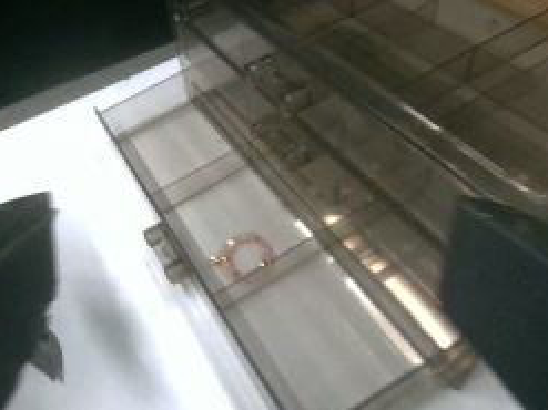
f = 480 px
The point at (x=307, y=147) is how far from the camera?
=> 21.5 cm
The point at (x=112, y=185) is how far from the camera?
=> 28.7 cm
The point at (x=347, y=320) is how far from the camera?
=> 22.8 cm
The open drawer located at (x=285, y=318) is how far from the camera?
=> 22.9 cm
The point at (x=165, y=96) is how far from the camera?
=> 31.4 cm
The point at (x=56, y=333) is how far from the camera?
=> 22.8 cm
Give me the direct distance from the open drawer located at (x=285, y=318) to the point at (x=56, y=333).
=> 11.3 cm
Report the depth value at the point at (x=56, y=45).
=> 109.1 cm
